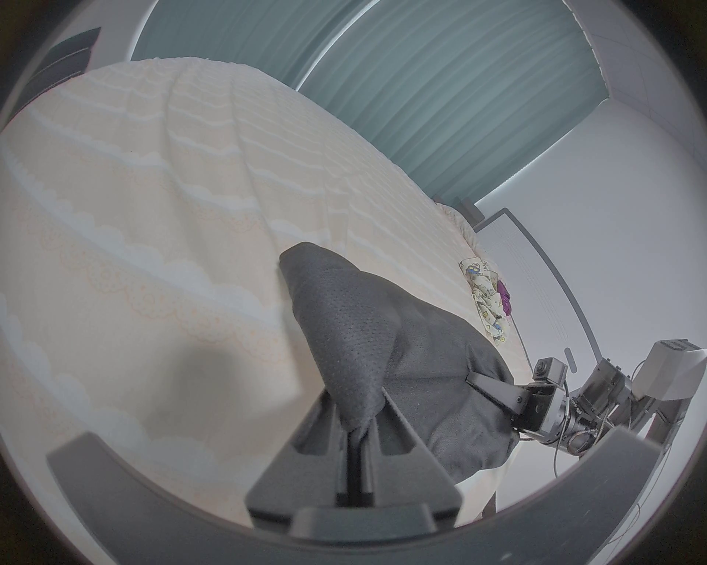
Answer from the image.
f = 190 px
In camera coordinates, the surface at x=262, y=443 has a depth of 2.8 inches.
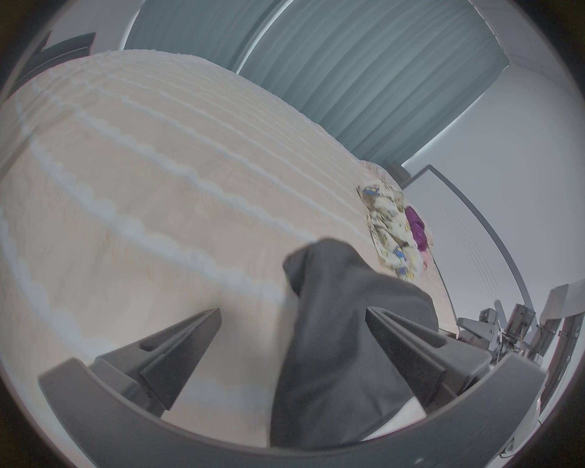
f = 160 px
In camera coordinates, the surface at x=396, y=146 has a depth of 50.1 inches.
